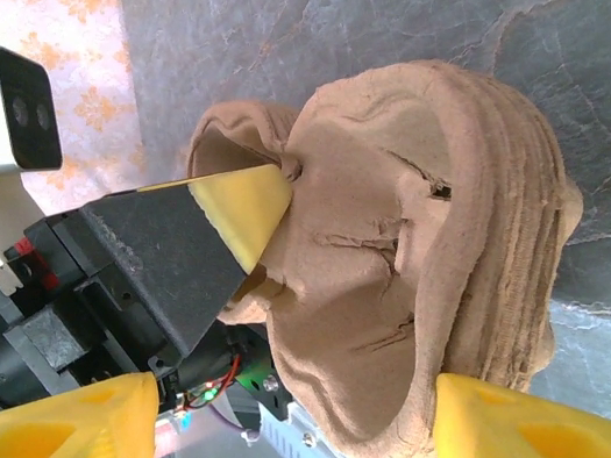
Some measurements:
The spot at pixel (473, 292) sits 9.7 centimetres from the camera.
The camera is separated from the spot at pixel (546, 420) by 7.2 centimetres.
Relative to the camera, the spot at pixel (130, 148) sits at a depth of 64.5 centimetres.
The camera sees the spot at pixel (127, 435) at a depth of 7.7 centimetres.
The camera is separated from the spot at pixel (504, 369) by 10.2 centimetres.
